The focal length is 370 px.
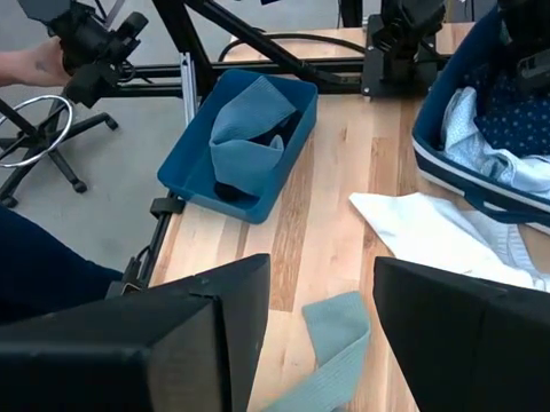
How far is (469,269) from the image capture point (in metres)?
0.456

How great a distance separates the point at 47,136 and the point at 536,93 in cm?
204.5

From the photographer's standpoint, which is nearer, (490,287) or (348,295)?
(490,287)

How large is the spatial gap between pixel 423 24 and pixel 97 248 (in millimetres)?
1574

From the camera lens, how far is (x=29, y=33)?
101.09 inches

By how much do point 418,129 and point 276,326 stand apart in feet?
1.052

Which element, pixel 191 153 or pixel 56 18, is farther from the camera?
pixel 191 153

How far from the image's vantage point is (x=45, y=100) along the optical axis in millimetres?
2083

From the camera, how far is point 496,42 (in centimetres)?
50.6

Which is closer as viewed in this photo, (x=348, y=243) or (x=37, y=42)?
(x=348, y=243)

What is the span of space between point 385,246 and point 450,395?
0.474m

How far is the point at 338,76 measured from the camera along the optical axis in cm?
67.5

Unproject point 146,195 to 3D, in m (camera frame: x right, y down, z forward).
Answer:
(-0.594, -0.050, 1.737)

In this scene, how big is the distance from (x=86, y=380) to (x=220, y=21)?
0.647m

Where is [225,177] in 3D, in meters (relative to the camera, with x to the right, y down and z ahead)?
(-0.079, -0.044, 0.594)

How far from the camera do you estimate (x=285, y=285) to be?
1.753 ft

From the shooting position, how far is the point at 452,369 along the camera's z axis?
7.0cm

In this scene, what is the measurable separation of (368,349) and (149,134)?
1.727m

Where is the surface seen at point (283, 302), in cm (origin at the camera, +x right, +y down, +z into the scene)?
(1.3, 13.7, 52.3)

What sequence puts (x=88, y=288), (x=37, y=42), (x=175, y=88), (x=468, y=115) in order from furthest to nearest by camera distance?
1. (x=37, y=42)
2. (x=88, y=288)
3. (x=175, y=88)
4. (x=468, y=115)

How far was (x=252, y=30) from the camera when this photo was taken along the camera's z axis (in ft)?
2.020

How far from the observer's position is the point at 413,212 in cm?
52.5

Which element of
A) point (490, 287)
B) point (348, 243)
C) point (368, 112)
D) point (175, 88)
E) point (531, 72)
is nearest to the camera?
point (490, 287)
